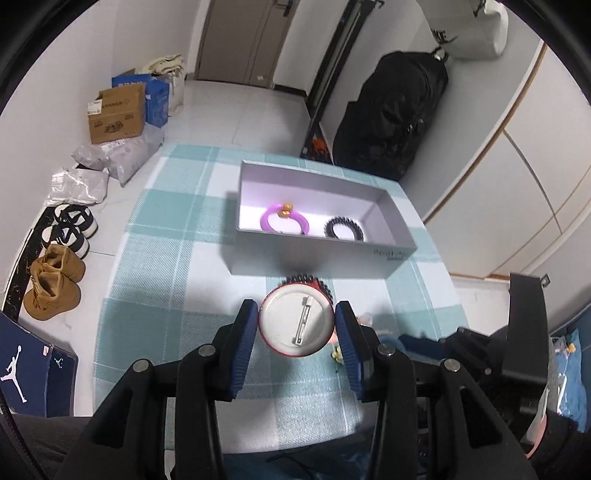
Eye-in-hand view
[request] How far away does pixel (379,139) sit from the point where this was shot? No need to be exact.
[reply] 0.48 m
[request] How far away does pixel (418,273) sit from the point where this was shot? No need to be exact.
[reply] 0.27 m
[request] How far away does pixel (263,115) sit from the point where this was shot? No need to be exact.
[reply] 1.41 m
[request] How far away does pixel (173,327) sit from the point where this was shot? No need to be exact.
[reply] 0.15 m
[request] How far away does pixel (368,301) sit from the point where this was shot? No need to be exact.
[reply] 0.23 m
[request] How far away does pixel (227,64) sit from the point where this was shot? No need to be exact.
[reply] 1.62 m
